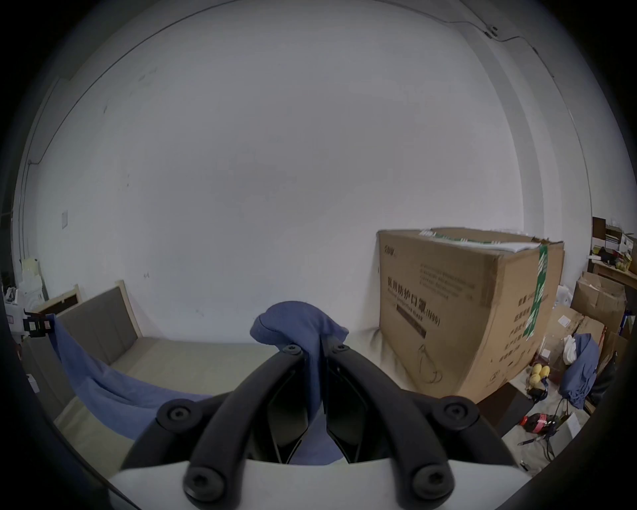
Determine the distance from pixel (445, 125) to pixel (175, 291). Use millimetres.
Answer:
About 1766 millimetres apart.
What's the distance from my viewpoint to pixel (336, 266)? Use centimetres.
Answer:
85.4 centimetres.
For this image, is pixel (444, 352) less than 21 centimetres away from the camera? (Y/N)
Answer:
N
